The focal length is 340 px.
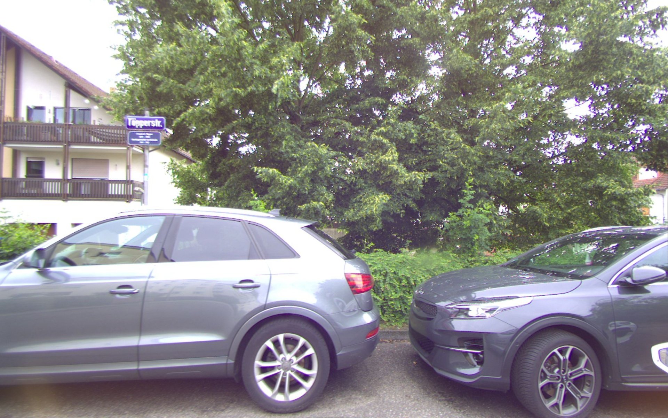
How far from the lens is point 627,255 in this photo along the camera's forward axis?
2.79 m

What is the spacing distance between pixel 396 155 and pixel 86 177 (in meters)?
20.0

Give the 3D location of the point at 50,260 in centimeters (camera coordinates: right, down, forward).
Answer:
(-219, 36, 263)

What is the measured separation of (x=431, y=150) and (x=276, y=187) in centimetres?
356

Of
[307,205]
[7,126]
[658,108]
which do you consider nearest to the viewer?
[307,205]

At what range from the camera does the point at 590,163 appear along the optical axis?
7.77 meters

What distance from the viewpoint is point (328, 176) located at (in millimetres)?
7048

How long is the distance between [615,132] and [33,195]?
941 inches

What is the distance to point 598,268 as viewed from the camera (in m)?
2.81

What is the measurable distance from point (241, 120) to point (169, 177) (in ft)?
22.1

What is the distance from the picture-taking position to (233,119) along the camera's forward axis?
19.7 ft

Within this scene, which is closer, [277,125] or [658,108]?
[277,125]

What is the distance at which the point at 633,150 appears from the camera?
6933mm

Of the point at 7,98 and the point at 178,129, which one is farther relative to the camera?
the point at 7,98

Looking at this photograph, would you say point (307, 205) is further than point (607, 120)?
No

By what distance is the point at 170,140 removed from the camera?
854cm

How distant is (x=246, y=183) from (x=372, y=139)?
11.3 ft

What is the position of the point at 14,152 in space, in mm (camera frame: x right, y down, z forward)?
(-17636, -3105, 18774)

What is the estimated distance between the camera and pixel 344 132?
6888 mm

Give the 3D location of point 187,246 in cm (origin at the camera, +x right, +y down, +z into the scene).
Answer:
(-138, 31, 317)

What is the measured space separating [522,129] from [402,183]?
3555mm

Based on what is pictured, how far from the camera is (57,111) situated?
19747 mm

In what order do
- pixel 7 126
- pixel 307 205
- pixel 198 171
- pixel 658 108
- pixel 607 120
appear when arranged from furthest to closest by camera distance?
pixel 7 126
pixel 198 171
pixel 607 120
pixel 658 108
pixel 307 205
